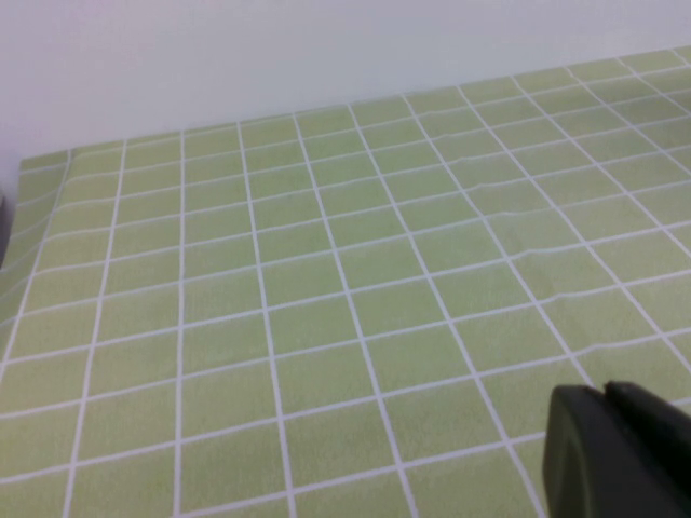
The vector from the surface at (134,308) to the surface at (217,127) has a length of 10 in.
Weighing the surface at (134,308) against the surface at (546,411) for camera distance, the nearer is the surface at (546,411).
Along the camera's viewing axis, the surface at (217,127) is 24 in out.
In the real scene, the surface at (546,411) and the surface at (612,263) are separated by 5 in, point to point.
